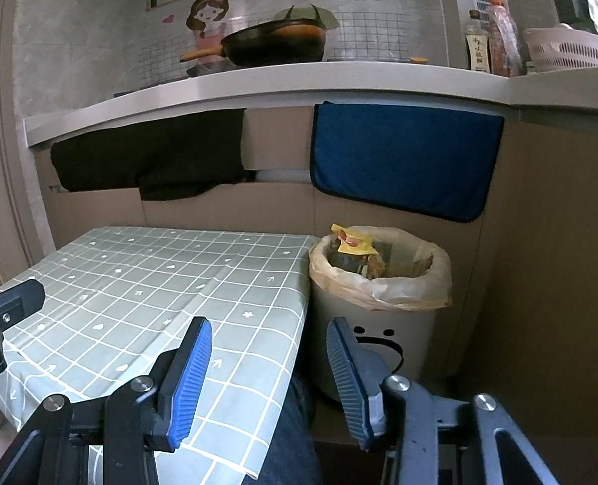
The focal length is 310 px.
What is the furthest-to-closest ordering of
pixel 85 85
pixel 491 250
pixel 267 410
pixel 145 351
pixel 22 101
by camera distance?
pixel 85 85 > pixel 22 101 > pixel 491 250 > pixel 145 351 > pixel 267 410

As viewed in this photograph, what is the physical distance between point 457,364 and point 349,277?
0.538 m

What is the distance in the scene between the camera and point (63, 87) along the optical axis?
2.672 feet

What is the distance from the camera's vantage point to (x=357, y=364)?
8.6 cm

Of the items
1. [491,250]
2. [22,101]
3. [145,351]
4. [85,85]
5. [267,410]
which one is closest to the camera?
[267,410]

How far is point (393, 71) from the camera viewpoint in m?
0.467

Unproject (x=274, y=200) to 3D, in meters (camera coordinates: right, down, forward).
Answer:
(-0.051, -0.088, 0.648)

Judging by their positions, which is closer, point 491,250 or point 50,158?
point 491,250

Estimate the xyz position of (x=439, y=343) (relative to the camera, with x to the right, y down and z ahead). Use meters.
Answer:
(0.362, 0.255, 0.702)

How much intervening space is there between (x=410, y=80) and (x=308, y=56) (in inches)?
16.39

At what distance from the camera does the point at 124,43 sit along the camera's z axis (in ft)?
3.490

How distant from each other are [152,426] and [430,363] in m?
0.826

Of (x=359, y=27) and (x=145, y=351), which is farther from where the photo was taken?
(x=359, y=27)

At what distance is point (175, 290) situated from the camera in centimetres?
45.8

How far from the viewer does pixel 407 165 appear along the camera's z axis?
550 millimetres

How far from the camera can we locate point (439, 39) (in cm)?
85.9

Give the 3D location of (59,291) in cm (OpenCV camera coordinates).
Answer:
(-42.7, 9.0, 42.9)

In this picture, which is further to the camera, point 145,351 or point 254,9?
point 254,9

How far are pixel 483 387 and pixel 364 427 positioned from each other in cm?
69.6

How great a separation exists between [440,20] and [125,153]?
1.136 metres

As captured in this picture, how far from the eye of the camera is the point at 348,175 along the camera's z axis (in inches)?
23.04

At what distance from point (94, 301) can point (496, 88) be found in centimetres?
78.7

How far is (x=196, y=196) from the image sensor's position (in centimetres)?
68.1
